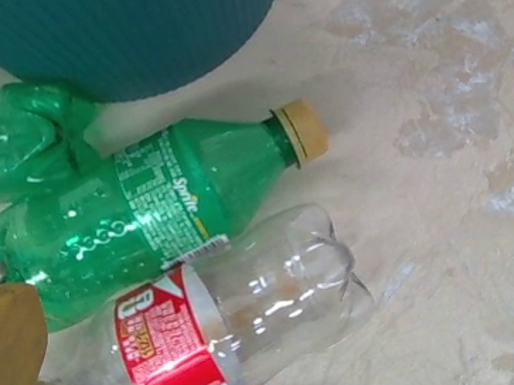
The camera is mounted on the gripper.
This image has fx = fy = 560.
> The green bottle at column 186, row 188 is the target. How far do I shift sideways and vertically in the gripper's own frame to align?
Move the gripper 5.8 centimeters to the left and 6.3 centimeters down.
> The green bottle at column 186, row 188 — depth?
Approximately 23.6 centimeters.
